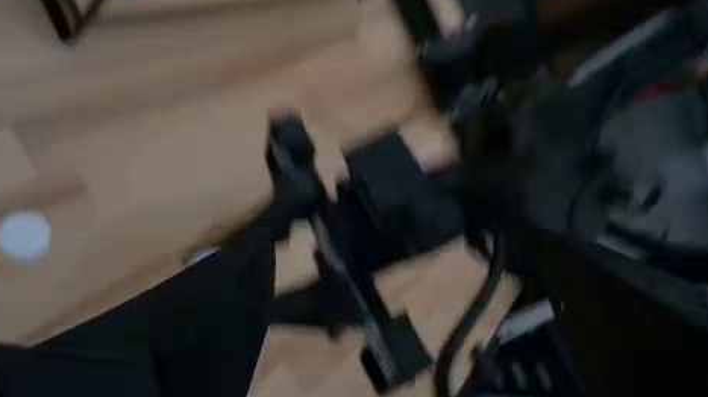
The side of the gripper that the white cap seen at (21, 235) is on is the left.
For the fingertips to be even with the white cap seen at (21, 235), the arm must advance 15.4 centimetres.
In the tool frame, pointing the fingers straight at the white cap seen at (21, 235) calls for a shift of 21.3 centimetres left and 7.8 centimetres down.
